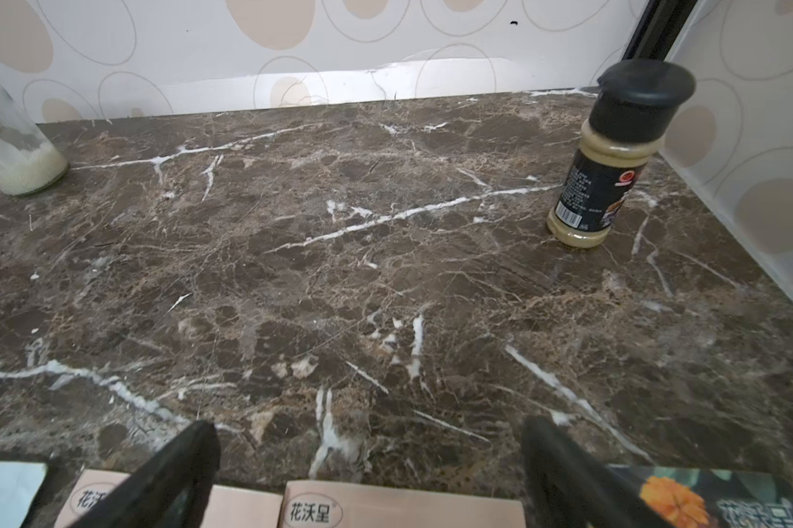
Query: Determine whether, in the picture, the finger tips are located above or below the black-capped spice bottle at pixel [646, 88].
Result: Below
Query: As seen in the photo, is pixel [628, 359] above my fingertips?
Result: Yes
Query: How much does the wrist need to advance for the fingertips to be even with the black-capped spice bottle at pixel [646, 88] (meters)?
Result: 0.12 meters
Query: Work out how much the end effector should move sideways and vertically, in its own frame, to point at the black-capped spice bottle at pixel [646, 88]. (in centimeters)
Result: Right 14 centimeters / up 9 centimeters
